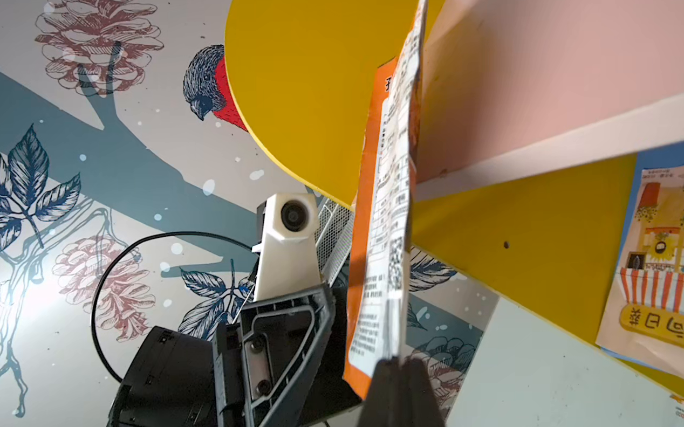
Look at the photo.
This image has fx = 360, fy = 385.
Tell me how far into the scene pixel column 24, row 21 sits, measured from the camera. 57.5 cm
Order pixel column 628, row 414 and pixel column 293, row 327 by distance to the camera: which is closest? Pixel column 293, row 327
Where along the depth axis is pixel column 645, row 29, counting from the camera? 6.9 cm
